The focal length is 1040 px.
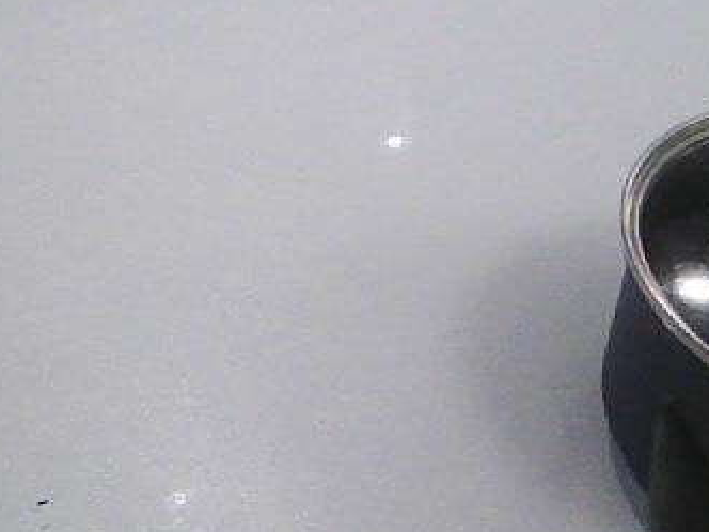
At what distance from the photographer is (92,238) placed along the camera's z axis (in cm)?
48.7

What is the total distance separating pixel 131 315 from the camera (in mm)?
451

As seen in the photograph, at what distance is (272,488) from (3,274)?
6.64 inches

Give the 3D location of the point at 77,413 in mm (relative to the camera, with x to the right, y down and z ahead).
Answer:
(-108, 57, 411)

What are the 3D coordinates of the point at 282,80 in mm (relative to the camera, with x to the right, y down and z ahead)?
(-41, -106, 589)

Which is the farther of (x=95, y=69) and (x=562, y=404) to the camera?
(x=95, y=69)

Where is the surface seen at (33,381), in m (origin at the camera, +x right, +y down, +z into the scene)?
(-0.129, 0.046, 0.423)

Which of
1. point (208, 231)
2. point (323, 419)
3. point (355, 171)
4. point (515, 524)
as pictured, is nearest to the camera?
point (515, 524)

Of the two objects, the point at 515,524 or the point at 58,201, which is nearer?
the point at 515,524

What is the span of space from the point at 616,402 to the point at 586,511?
1.66 inches

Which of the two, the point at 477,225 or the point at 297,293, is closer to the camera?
the point at 297,293

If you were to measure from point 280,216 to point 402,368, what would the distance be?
111 mm

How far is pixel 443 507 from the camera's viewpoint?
1.259ft

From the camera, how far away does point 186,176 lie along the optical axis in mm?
522

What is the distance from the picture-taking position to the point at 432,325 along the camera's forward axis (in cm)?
44.8

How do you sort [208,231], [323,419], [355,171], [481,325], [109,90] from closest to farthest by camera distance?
[323,419], [481,325], [208,231], [355,171], [109,90]

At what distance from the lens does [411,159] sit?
1.757 ft

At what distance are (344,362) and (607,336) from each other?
4.36 inches

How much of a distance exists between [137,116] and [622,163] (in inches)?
10.09

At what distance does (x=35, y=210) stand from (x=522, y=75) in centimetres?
28.0

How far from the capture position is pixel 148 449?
1.310ft

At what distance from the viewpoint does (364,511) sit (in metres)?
0.38

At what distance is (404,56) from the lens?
61.0cm
